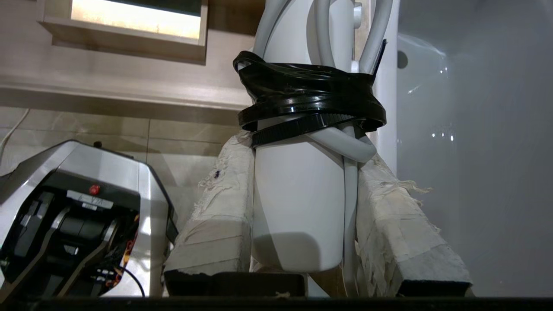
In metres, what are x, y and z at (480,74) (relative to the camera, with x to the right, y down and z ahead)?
(0.785, -0.315, 1.058)

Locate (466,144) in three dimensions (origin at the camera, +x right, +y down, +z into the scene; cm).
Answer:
(75.6, -4.5, 109.6)

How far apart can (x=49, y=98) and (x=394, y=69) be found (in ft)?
2.83

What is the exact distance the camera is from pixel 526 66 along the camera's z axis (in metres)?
0.89

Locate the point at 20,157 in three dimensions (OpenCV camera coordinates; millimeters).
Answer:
(-913, 6, 978)

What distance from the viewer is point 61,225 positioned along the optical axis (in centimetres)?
83.3

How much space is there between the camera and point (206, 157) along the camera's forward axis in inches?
45.45

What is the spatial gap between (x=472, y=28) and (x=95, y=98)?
1279 millimetres

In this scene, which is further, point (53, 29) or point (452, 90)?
point (452, 90)

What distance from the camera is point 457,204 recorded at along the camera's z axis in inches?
43.75

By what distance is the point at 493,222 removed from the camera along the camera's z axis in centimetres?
95.5

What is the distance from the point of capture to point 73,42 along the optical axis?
2.608ft

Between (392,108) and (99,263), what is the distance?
97.4cm

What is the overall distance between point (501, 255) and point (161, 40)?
121.5 cm

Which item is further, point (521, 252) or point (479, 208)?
point (479, 208)

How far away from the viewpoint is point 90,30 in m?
0.73

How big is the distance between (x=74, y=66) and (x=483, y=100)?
1.41 metres

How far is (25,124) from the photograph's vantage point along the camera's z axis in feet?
3.26

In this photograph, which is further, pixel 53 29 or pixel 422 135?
pixel 422 135

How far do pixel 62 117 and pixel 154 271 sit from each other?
26.44 inches

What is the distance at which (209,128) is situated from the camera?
3.803 feet
